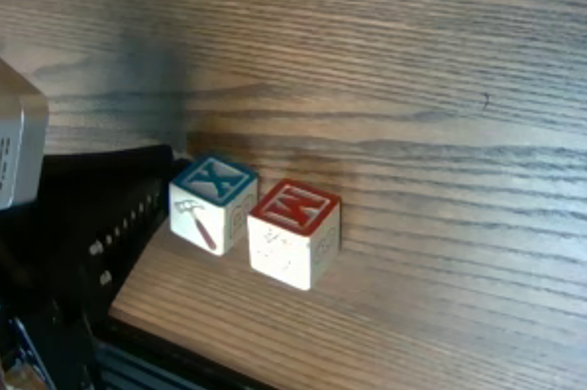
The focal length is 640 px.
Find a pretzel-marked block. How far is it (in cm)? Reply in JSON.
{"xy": [214, 191], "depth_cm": 28.5}
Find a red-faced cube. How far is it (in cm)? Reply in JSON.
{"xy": [297, 216], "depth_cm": 26.4}
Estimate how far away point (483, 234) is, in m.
0.246
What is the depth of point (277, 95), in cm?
26.6
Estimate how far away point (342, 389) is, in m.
0.345
